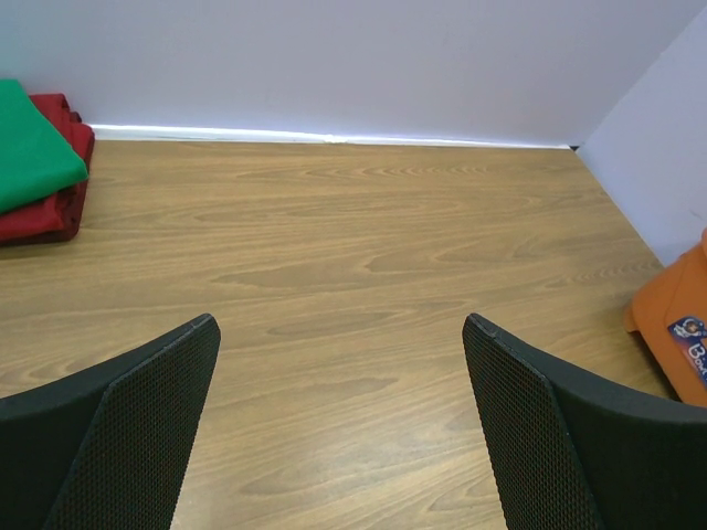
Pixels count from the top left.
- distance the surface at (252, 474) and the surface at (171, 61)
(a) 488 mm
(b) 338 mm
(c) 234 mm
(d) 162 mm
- (a) 488 mm
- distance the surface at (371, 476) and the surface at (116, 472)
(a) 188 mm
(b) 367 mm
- (b) 367 mm
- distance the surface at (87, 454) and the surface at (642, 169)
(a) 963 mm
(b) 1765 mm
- (a) 963 mm
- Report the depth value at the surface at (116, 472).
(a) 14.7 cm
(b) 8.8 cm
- (b) 8.8 cm
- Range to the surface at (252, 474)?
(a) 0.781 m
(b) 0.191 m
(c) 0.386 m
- (c) 0.386 m
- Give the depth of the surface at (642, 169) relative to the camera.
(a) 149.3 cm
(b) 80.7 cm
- (b) 80.7 cm
